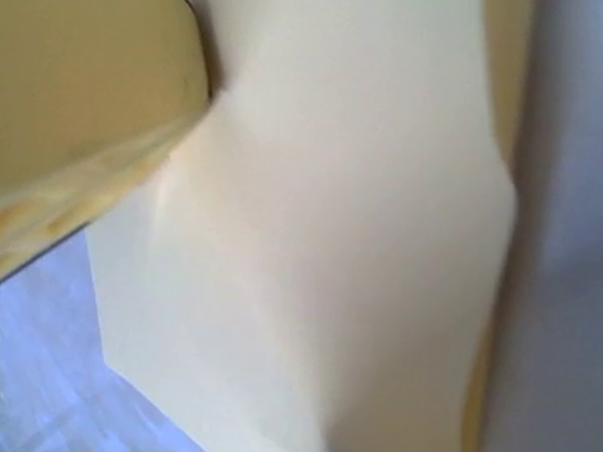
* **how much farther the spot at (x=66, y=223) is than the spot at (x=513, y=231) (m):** 0.035
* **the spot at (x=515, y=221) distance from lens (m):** 0.060
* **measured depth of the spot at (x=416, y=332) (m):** 0.073
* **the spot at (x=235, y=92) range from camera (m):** 0.086
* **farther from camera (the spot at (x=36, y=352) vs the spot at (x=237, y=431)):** spot at (x=36, y=352)
